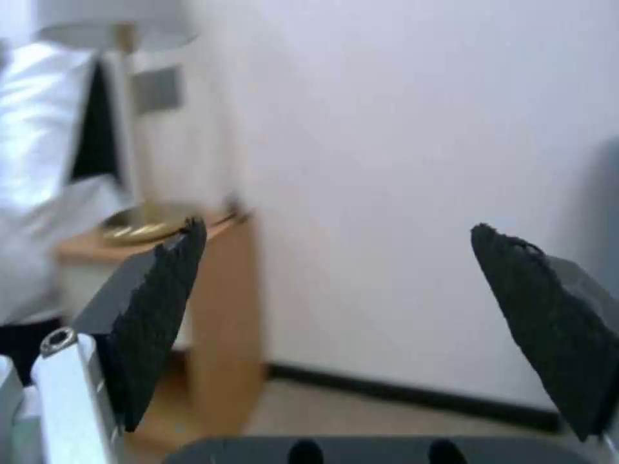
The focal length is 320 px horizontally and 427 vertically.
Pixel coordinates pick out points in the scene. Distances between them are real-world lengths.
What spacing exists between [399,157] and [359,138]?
0.108m

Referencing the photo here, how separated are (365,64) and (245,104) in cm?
34.7

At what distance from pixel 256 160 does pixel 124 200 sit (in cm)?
50.0

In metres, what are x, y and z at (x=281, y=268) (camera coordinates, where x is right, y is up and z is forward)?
(-0.087, -0.080, 0.961)

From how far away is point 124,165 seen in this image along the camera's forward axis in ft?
3.487

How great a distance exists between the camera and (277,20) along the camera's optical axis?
822mm

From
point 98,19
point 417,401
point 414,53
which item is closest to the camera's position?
point 98,19

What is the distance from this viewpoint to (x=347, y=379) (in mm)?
959

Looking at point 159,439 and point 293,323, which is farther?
point 293,323

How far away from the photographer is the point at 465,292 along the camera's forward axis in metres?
0.805

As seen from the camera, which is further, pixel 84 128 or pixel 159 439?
pixel 84 128

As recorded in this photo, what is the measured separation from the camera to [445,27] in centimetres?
70.6

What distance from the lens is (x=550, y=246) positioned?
72.3cm

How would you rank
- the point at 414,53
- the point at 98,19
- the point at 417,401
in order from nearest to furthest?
the point at 98,19, the point at 414,53, the point at 417,401

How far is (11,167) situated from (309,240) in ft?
2.542

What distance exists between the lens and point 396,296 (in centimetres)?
86.5

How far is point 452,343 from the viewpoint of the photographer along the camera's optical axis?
0.841 meters

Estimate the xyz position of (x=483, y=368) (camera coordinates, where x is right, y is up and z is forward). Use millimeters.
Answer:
(461, -271, 829)

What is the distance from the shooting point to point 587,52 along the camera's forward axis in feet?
2.084

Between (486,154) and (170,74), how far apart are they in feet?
2.941

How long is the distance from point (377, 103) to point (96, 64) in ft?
2.876

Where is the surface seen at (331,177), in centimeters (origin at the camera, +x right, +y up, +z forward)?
(5.8, 11.5, 85.9)
